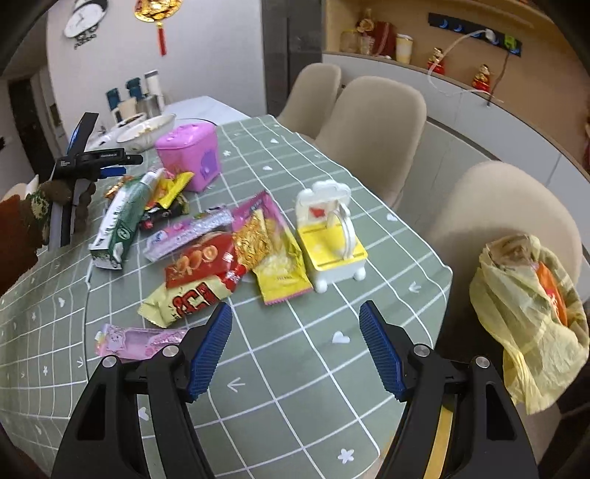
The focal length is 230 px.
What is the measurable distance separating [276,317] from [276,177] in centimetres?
22.4

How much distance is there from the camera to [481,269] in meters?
0.22

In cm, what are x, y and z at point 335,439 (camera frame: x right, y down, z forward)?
(3.1, 15.0, 12.9)

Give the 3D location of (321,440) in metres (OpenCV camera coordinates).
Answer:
(0.020, 0.150, 0.129)

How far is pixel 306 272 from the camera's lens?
0.22 metres

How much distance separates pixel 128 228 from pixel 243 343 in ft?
0.68

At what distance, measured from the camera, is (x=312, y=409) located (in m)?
0.15

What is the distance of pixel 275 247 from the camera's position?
23.1 centimetres

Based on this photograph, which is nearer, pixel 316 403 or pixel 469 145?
pixel 316 403

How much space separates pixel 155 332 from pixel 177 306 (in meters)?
0.04

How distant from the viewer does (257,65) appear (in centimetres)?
149.7

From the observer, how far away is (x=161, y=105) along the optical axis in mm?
716

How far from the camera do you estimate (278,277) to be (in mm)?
210

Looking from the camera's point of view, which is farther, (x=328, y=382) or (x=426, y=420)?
(x=328, y=382)

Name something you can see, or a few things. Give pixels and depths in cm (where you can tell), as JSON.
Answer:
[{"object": "red wrapper", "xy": [199, 265], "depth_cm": 19.7}, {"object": "pink box", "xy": [190, 158], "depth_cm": 27.2}, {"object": "yellow trash bag", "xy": [531, 305]}, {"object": "beige chair", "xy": [516, 206]}, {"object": "yellow wrapper", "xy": [280, 273], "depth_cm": 21.2}, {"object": "pink wrapper", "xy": [136, 342], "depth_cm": 16.4}]

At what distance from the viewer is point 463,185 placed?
24.5 cm

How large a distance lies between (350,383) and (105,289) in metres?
0.29

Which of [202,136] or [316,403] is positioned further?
[202,136]
